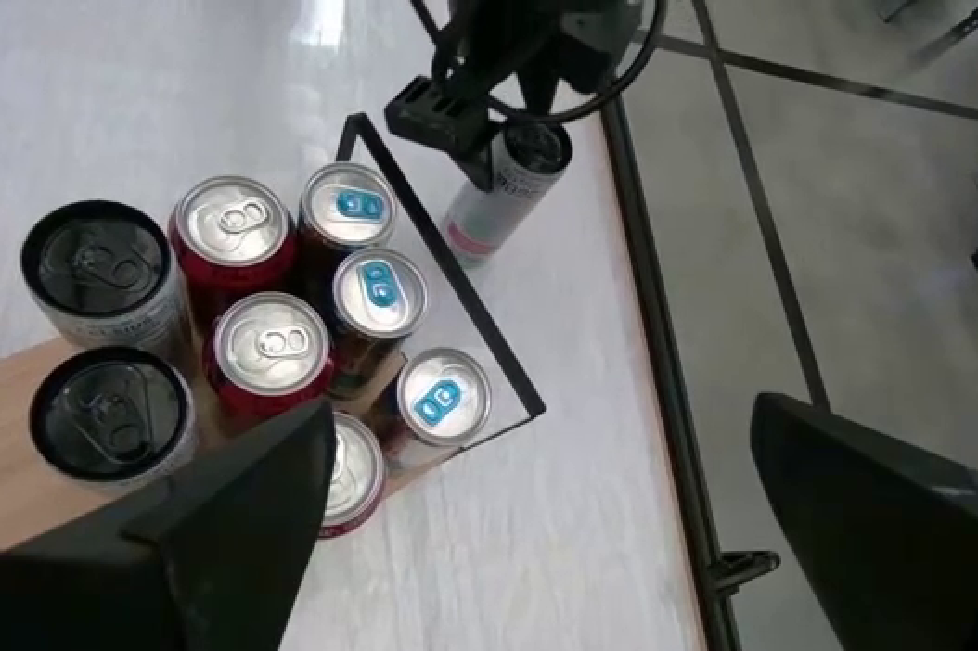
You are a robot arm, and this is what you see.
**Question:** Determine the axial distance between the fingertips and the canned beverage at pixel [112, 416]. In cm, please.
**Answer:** 11.6

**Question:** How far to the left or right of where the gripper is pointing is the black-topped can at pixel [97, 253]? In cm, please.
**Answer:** 17.4 to the left

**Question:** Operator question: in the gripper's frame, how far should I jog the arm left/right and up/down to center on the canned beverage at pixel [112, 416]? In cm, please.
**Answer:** 15.6 to the left, 5.9 down

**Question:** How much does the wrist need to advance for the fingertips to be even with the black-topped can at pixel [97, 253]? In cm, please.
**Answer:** 15.7

